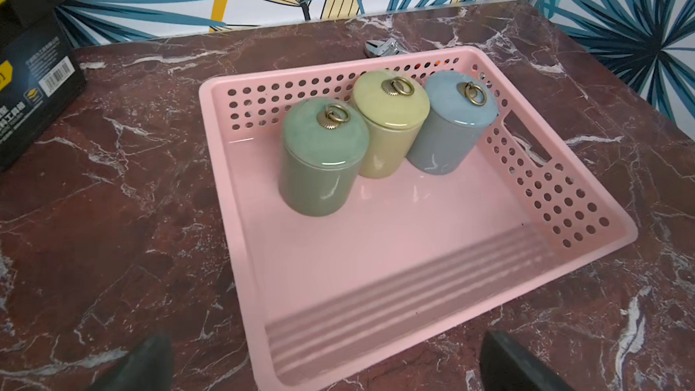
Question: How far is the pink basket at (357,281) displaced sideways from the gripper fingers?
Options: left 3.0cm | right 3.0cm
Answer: right 3.0cm

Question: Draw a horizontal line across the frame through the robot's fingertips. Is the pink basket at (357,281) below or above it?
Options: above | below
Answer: above

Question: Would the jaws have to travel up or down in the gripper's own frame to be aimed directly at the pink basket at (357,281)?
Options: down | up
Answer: down

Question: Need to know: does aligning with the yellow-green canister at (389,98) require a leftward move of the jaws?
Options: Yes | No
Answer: No

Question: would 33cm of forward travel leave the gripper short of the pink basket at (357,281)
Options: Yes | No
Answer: No

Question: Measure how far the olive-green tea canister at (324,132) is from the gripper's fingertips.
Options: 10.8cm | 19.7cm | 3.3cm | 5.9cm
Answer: 19.7cm

